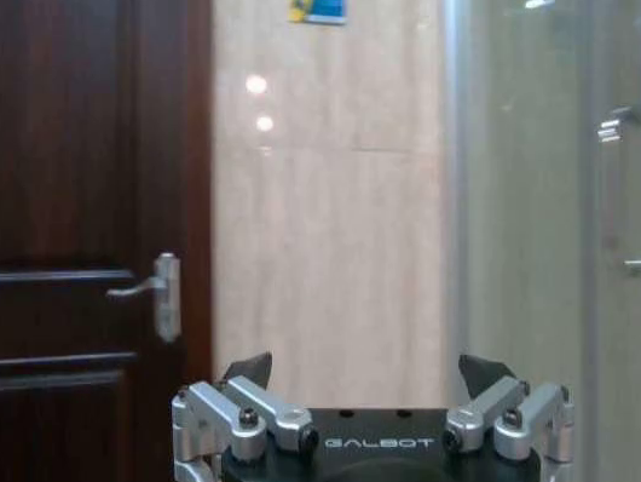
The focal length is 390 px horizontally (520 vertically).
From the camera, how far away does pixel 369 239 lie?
823mm

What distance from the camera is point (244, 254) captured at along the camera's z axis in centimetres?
81.6

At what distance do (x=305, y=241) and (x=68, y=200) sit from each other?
540 millimetres

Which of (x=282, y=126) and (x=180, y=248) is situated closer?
(x=282, y=126)

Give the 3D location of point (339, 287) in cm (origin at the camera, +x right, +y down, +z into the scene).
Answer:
(4.1, 7.2, 82.1)

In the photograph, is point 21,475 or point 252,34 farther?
point 21,475

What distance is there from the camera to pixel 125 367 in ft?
2.993

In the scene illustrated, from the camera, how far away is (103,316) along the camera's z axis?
0.910 metres

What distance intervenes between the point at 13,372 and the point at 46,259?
0.196 meters

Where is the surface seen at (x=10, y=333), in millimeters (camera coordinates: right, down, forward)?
(-677, 152, 903)

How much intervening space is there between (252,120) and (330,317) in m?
0.347

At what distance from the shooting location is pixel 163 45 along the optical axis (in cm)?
89.8

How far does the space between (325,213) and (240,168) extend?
189 mm

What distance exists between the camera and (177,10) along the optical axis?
896 mm

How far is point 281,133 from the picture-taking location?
818 millimetres

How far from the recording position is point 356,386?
824mm

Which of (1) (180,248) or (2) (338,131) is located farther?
(1) (180,248)

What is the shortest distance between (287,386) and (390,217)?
0.342m

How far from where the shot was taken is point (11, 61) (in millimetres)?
894

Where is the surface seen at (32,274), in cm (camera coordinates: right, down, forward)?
(-63.3, 5.5, 90.4)

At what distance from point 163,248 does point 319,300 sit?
37.3cm
